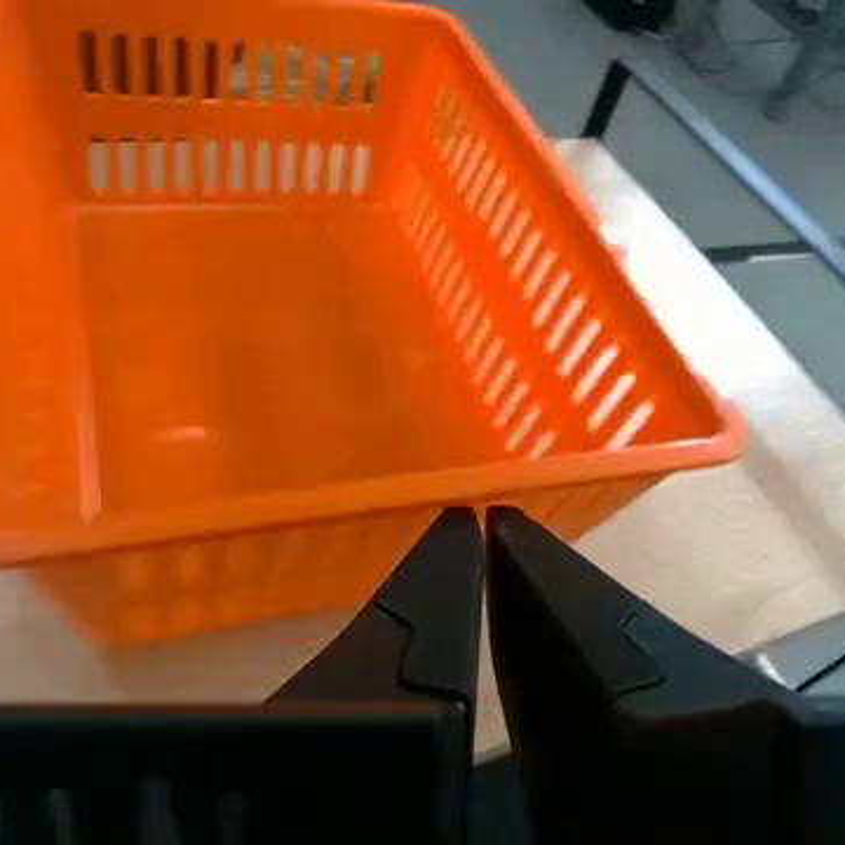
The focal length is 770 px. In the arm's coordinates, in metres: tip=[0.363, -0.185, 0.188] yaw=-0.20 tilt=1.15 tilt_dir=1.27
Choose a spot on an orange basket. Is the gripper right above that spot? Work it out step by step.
Orange basket: pixel (301, 336)
Where the gripper would land: (426, 696)
Error right in the picture ≈ -0.035 m
Error up in the picture ≈ 0.097 m
Picture right, in the arm's axes = (cos(yaw), sin(yaw)) = (cos(-0.20), sin(-0.20)) = (0.980, -0.199)
Picture up, in the arm's axes = (-sin(yaw), cos(yaw)) = (0.199, 0.980)
Move = error right × picture right + error up × picture up = -0.035 × (0.980, -0.199) + 0.097 × (0.199, 0.980) = (-0.015, 0.102) m
New position = tip + move = (0.363, -0.185) + (-0.015, 0.102) = (0.348, -0.083) m
Distance to move = √((-0.015)² + 0.102²) = 0.103 m
Lined up (within 0.02 m)? 0.103 ≥ 0.02, so no
